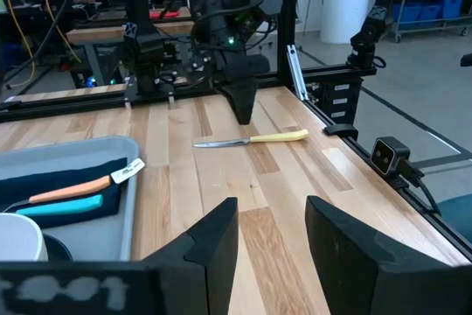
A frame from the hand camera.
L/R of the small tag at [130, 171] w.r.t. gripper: left
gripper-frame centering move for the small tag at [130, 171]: left 19.0cm and down 10.7cm
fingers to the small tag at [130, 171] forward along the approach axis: 30.2cm
